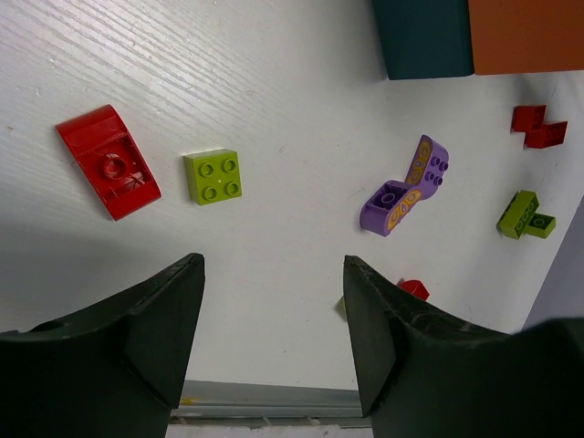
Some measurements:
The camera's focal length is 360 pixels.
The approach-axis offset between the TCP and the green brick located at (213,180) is 9.1 centimetres.
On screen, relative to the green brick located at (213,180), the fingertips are lower.
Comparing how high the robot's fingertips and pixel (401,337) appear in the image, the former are higher.
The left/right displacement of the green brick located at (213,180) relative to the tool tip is 4.3 centimetres left.
